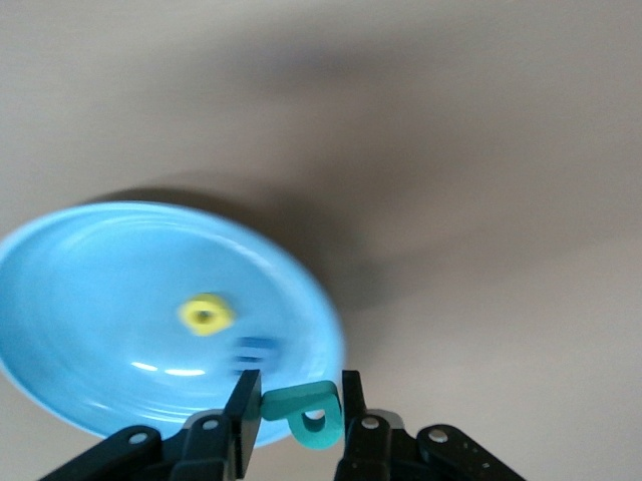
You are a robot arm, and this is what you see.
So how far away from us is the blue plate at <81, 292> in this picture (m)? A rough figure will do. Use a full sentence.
The distance from the camera to the blue plate at <81, 292> is 0.22 metres.
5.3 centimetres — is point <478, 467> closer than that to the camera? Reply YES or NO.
NO
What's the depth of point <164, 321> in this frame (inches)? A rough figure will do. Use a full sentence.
The depth of point <164, 321> is 9 inches.
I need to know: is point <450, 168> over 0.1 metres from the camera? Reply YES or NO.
YES
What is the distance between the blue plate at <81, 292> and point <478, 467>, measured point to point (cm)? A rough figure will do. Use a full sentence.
The distance from the blue plate at <81, 292> to point <478, 467> is 22 centimetres.
